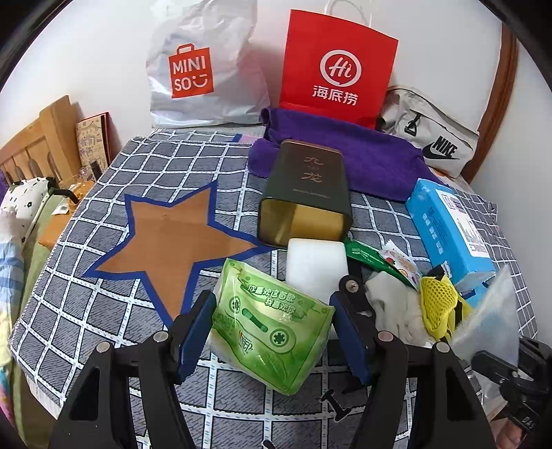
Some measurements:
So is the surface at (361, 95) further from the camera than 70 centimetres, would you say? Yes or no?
no
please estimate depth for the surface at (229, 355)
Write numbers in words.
ten centimetres
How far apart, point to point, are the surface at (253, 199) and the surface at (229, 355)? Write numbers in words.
eighteen centimetres
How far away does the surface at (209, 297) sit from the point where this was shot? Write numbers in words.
eleven centimetres
